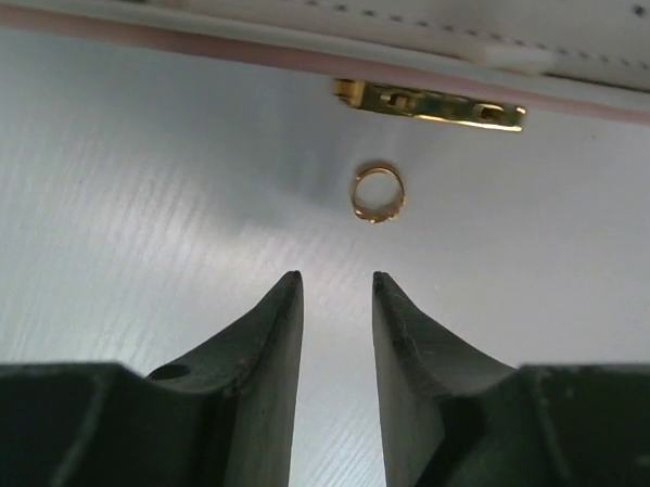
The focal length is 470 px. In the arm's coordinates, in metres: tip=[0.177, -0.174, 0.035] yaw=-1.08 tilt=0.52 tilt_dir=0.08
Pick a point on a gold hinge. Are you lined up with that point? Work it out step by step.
Gold hinge: at (384, 99)
Spot straight below the gripper: (319, 246)
Offset right in the picture ≈ -0.001 m
Offset up in the picture ≈ 0.064 m
Picture right, in the arm's axes = (cos(yaw), sin(yaw)) = (cos(-1.08), sin(-1.08)) = (0.471, -0.882)
Picture up, in the arm's axes = (-sin(yaw), cos(yaw)) = (0.882, 0.471)
Move = offset right · picture right + offset up · picture up = -0.001 · (0.471, -0.882) + 0.064 · (0.882, 0.471) = (0.056, 0.031) m
Goal = tip + move = (0.177, -0.174) + (0.056, 0.031) = (0.233, -0.143) m
Length of the move = √(0.056² + 0.031²) = 0.064 m
Lined up (within 0.02 m)? 0.064 ≥ 0.02, so no
